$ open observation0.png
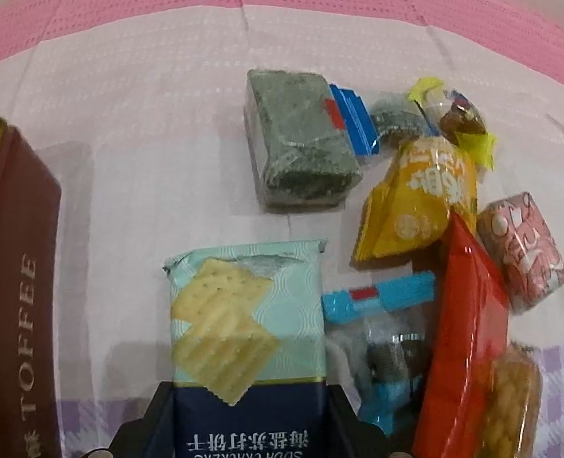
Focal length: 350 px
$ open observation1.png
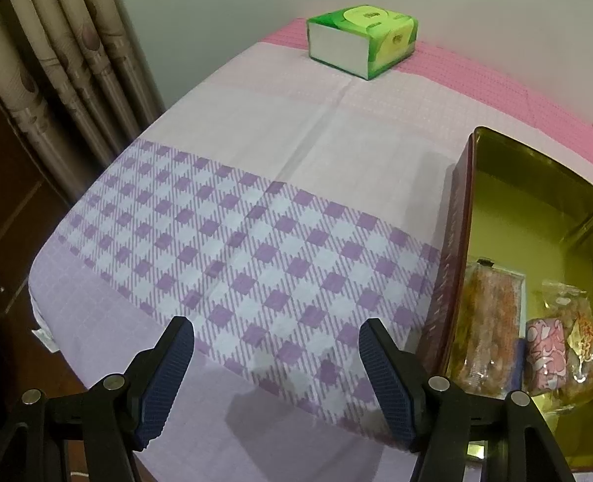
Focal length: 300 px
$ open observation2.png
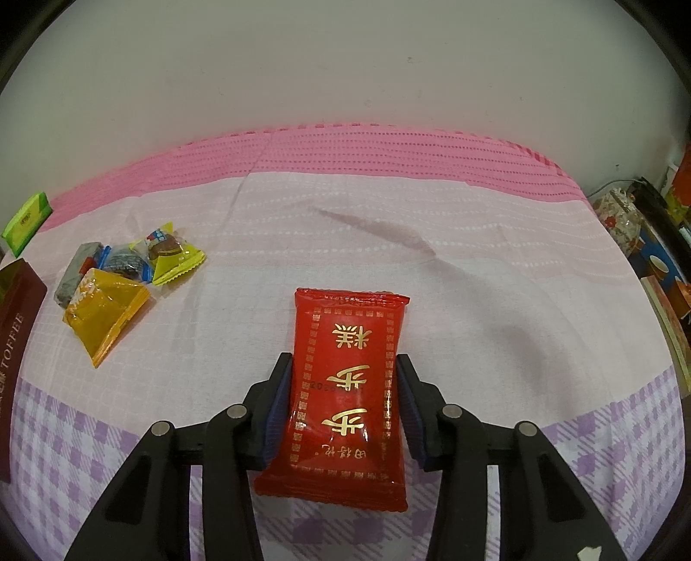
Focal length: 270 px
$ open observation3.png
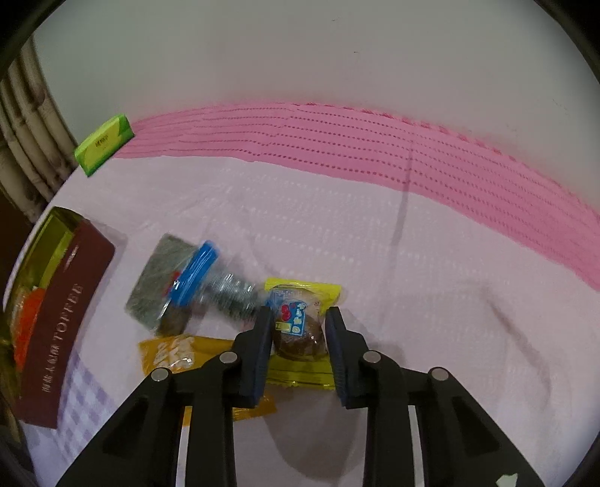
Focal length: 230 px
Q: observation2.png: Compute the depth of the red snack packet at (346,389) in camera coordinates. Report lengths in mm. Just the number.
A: 99
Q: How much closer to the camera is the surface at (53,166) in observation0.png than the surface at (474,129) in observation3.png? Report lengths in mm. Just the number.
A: 44
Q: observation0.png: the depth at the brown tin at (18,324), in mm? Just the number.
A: 92
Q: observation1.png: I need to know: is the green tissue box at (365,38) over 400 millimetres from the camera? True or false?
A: False
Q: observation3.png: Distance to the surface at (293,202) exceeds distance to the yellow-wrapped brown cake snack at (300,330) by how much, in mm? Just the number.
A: 82
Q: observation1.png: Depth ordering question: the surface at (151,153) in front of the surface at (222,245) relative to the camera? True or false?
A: False
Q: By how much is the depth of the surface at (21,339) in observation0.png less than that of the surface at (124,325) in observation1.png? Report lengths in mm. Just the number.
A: 93
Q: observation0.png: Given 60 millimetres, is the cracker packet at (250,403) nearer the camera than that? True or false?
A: False
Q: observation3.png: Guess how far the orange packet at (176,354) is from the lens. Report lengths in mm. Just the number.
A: 102
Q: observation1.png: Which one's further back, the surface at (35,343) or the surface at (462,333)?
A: surface at (35,343)
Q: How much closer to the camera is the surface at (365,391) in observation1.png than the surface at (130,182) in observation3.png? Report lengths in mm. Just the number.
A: 78
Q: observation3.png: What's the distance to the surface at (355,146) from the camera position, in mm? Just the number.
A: 210
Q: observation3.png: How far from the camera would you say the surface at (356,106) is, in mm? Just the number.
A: 250
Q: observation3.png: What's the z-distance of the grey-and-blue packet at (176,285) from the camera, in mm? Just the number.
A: 118
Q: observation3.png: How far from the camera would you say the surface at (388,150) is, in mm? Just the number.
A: 201
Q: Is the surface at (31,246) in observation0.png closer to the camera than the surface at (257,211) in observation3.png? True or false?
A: True
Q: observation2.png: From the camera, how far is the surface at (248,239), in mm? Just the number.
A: 184
